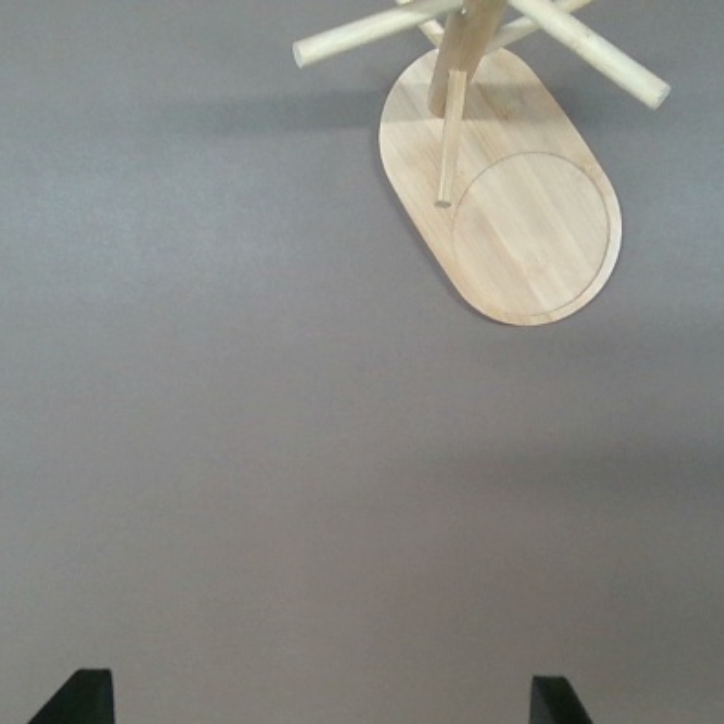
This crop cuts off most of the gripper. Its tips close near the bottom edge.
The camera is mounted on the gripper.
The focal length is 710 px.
(1) What's the horizontal offset of the wooden post at (x=468, y=28) from the tool tip in this view (cm)? Use a full sentence.
Solution: With respect to the gripper tips, the lateral displacement of the wooden post at (x=468, y=28) is 5.6 cm to the right.
(2) How far away along the pointing direction is the wooden post at (x=468, y=28) from the gripper fingertips (cm)? Use a full sentence.
Solution: Projected onto the approach axis, the distance from the fingertips to the wooden post at (x=468, y=28) comes to 18.1 cm.
